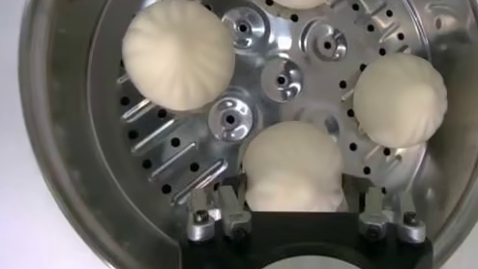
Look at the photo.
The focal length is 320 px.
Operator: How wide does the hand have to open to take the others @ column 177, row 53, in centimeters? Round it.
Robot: My estimate is 7 cm.
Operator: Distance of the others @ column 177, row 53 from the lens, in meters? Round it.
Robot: Close to 0.20 m.
